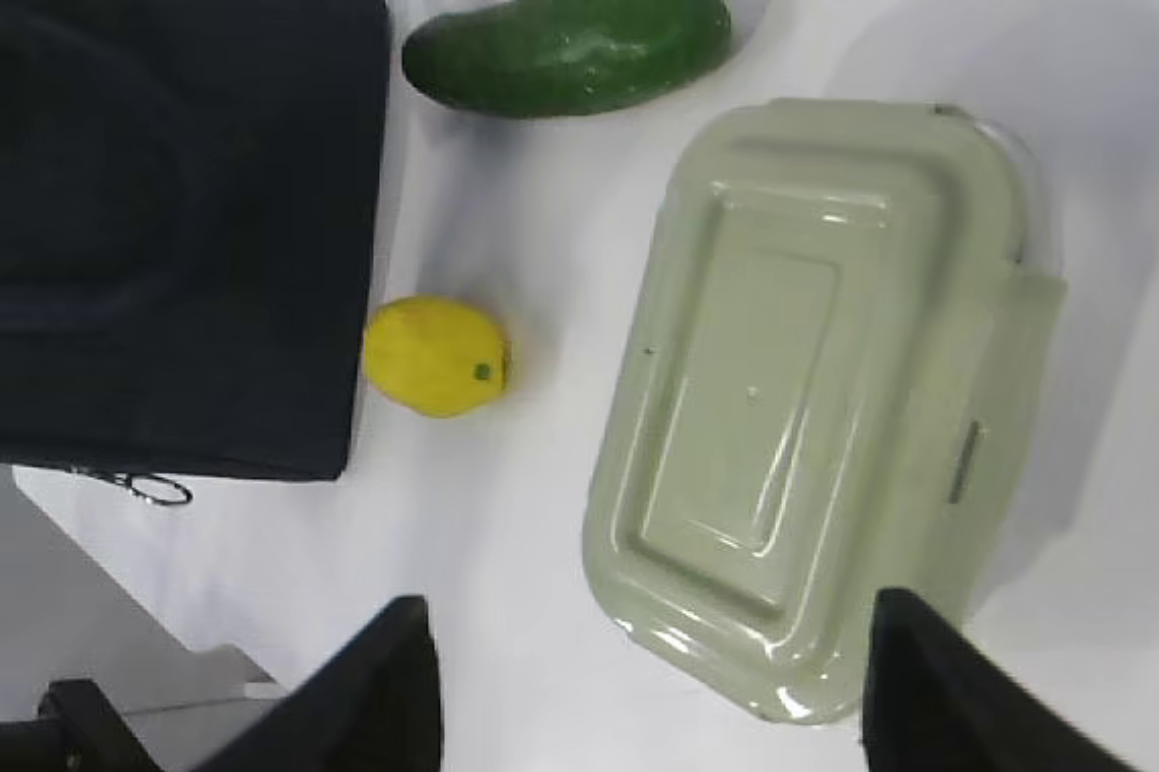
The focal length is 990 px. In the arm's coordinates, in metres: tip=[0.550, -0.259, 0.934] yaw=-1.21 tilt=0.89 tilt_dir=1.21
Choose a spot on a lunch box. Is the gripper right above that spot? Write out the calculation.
Lunch box: at (812, 399)
Going straight down, the gripper lands at: (1099, 610)
Error right in the image ≈ -0.045 m
Error up in the image ≈ 0.050 m
Image right, in the arm's axes = (cos(yaw), sin(yaw)) = (cos(-1.21), sin(-1.21)) = (0.353, -0.936)
Image up, in the arm's axes = (-sin(yaw), cos(yaw)) = (0.936, 0.353)
Move = error right · image right + error up · image up = -0.045 · (0.353, -0.936) + 0.050 · (0.936, 0.353) = (0.031, 0.060) m
Target = tip + move = (0.550, -0.259) + (0.031, 0.060) = (0.581, -0.199) m
Length of the move = √(0.031² + 0.060²) = 0.068 m
Lined up (within 0.02 m)? 0.068 ≥ 0.02, so no
